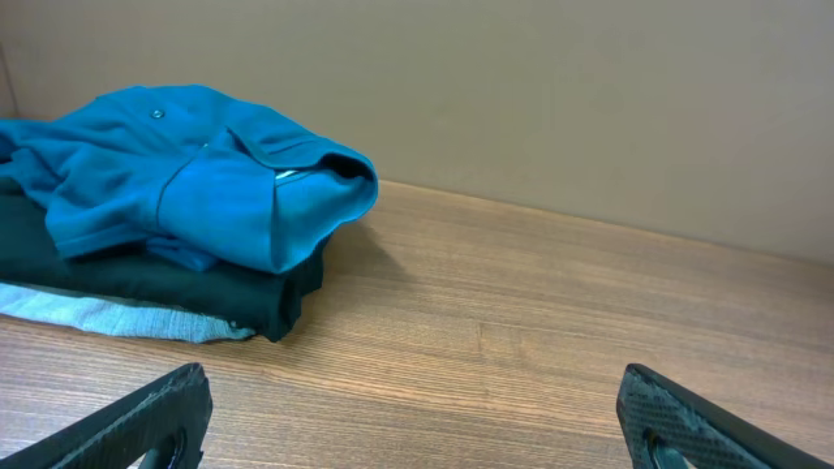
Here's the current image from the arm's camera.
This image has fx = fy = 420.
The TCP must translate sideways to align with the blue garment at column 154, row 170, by 19.3 cm to the left.
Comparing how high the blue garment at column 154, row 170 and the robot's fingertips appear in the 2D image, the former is higher.
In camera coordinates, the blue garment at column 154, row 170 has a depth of 30.7 cm.
